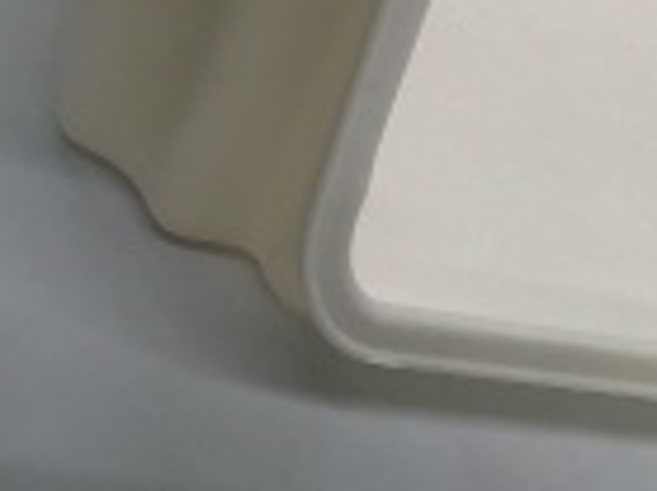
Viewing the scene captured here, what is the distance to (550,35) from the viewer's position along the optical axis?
23.3cm

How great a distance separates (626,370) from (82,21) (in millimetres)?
84

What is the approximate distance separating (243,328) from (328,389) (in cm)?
1.4

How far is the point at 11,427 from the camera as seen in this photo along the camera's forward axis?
0.122 metres

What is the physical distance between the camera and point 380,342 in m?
0.123

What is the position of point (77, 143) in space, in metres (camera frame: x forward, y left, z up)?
(0.152, 0.038, 0.015)

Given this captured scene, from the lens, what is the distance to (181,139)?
133 millimetres

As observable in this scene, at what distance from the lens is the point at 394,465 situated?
14.1 centimetres

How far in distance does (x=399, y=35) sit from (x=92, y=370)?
6.1cm

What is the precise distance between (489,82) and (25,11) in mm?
94

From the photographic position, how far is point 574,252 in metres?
0.187

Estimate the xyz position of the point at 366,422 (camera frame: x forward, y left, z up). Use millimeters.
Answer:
(144, -5, -24)

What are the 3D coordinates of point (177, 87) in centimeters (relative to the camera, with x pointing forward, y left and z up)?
(12.8, 1.9, 2.0)

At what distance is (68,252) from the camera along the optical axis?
141 millimetres

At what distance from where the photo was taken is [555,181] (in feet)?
0.649

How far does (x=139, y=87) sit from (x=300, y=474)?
0.178ft

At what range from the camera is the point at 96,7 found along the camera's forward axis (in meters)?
0.128

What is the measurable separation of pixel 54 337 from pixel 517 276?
0.080 metres
